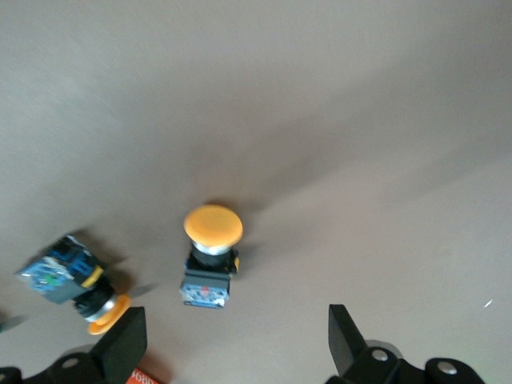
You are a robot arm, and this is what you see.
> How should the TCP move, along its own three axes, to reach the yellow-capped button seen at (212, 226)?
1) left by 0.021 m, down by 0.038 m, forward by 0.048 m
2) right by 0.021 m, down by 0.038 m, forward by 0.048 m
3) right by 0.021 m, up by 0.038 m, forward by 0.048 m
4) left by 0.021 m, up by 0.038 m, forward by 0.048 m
4
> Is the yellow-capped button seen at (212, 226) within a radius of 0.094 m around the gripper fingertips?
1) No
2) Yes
2
